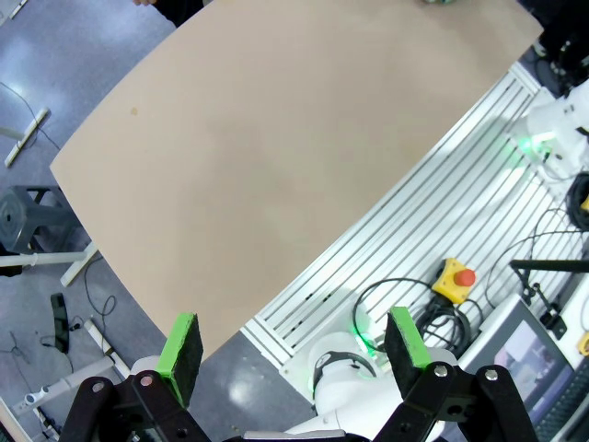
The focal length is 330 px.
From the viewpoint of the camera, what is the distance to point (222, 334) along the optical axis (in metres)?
0.612

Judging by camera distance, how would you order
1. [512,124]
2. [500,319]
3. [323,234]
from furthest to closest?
1. [512,124]
2. [500,319]
3. [323,234]

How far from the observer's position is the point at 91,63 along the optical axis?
163.9 centimetres

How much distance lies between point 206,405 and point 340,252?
4.102 ft

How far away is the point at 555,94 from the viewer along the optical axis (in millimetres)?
1442

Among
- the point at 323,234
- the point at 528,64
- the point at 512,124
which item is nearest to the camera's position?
the point at 323,234

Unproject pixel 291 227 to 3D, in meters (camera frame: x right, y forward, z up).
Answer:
(-0.004, 0.614, -0.001)

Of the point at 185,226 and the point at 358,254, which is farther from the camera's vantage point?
the point at 358,254

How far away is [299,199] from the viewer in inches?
24.22

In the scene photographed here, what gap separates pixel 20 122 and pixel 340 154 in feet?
7.576

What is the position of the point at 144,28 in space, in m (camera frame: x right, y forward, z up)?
(-0.894, 1.621, 1.197)

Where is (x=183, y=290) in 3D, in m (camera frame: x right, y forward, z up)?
(-0.215, 0.622, -0.124)

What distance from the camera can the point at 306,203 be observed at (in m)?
0.614

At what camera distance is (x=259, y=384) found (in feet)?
4.835

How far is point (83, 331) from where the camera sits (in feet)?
5.086

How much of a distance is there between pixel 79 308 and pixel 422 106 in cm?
186.7

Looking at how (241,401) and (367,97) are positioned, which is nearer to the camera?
(367,97)

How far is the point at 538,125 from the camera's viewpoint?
663 mm

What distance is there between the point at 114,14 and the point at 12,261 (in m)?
1.667

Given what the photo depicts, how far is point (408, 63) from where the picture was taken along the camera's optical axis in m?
0.614

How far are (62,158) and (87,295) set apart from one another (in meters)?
1.185

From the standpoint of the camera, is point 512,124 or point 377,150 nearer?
point 377,150

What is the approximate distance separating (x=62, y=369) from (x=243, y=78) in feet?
6.504
